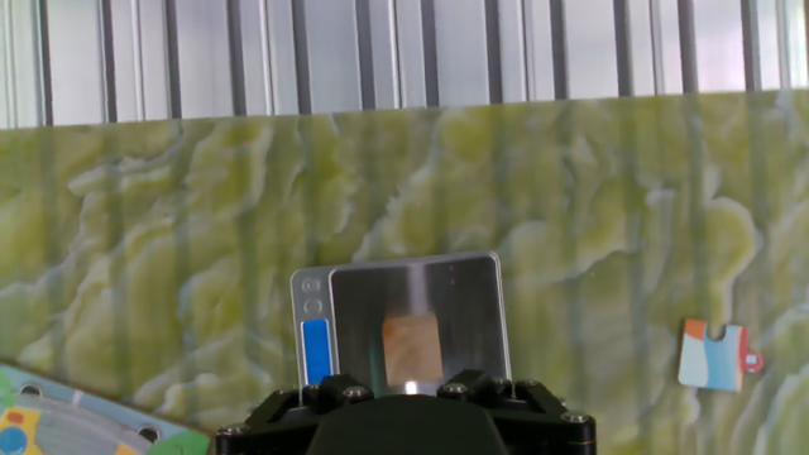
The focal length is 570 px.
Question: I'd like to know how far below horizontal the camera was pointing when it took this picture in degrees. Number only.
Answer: 89

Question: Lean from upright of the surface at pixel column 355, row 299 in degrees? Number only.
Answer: 87

